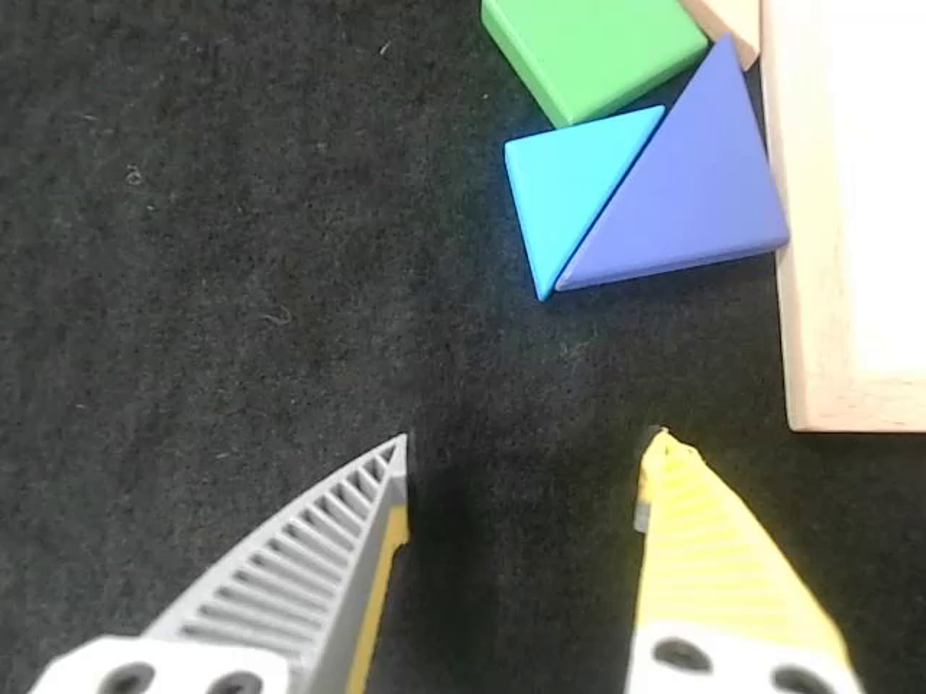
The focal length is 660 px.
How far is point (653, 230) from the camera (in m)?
0.131
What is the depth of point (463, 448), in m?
0.139
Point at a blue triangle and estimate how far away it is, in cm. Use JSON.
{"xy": [573, 185], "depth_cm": 13.3}
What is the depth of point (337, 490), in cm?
10.9
